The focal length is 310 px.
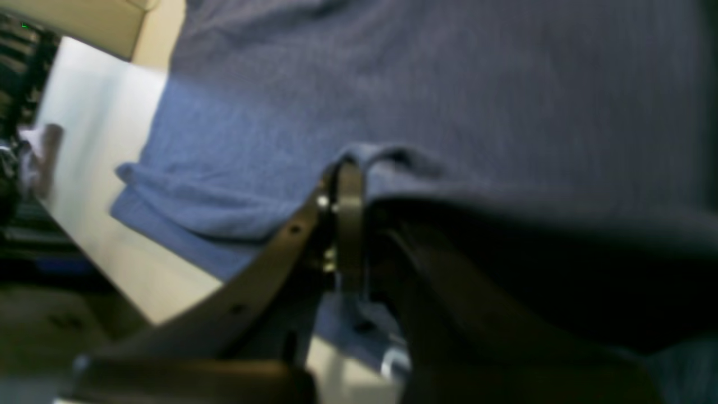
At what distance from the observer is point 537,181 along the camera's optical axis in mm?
163

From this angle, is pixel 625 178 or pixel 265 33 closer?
pixel 625 178

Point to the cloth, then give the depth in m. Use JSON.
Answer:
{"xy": [449, 84], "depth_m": 0.201}

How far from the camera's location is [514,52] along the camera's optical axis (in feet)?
0.594

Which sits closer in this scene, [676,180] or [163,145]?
[676,180]

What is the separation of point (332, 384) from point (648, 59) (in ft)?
0.829

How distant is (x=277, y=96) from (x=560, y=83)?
0.234 m

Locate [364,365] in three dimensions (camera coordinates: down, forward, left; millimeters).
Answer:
(103, 193, -3)

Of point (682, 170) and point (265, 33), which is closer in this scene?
point (682, 170)

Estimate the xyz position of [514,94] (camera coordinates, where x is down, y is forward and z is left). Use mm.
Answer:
(-62, 177, -89)

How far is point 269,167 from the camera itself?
0.287m

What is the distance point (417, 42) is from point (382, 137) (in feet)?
0.237

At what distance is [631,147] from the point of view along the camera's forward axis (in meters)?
0.143

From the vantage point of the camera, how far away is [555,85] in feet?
0.544

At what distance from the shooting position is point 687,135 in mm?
133

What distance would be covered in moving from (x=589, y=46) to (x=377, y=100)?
0.424 feet

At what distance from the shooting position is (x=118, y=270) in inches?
16.42

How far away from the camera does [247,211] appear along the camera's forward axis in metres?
0.281
